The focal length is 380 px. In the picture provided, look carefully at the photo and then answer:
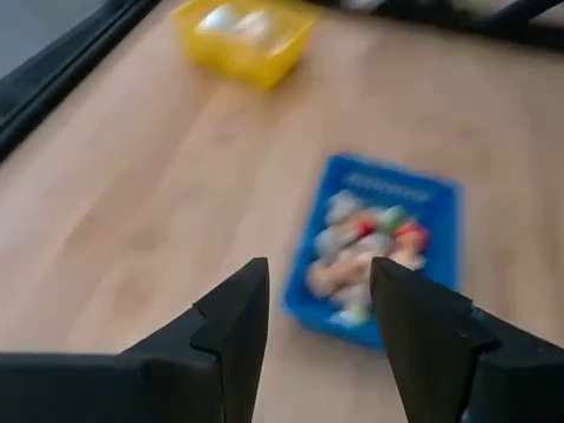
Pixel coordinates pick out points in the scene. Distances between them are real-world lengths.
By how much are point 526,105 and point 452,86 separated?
0.091m

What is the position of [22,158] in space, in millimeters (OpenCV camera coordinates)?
(-264, -54, 388)

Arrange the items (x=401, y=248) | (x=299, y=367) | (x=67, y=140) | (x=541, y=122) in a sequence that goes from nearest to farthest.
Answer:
1. (x=299, y=367)
2. (x=401, y=248)
3. (x=67, y=140)
4. (x=541, y=122)

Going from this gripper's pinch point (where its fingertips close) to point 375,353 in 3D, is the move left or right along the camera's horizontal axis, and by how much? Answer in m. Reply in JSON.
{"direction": "right", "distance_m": 0.060}

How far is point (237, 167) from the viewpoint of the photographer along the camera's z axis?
15.35 inches

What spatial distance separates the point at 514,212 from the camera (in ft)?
1.206

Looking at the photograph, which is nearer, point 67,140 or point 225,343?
point 225,343

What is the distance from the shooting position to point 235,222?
1.151ft

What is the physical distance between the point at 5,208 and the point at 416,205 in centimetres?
37.7

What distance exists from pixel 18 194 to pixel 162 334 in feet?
1.240

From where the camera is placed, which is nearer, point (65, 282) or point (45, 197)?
point (65, 282)

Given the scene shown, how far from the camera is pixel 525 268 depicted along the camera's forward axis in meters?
0.332

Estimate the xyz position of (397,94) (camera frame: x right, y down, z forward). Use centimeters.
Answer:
(14.2, -14.3, 46.4)

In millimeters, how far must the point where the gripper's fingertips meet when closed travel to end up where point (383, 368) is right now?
207

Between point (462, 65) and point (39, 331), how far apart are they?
1.828ft

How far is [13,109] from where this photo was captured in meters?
0.411

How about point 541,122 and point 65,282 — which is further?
point 541,122

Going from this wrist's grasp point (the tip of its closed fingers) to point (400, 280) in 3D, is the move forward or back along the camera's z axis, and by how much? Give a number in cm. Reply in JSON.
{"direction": "back", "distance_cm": 2.1}

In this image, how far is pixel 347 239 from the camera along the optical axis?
1.042 ft

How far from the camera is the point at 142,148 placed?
1.311 ft

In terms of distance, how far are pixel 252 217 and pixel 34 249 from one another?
19.0cm

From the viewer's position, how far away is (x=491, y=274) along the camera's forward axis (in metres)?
0.328

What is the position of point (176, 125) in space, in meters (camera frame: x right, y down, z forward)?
(-0.116, -0.095, 0.422)

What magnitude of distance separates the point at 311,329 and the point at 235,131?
0.231m

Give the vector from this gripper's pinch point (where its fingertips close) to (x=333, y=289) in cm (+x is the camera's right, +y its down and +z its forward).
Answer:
(2.9, 4.1, 19.0)

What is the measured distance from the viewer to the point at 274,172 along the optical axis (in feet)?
1.271

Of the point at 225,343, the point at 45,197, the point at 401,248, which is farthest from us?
the point at 45,197
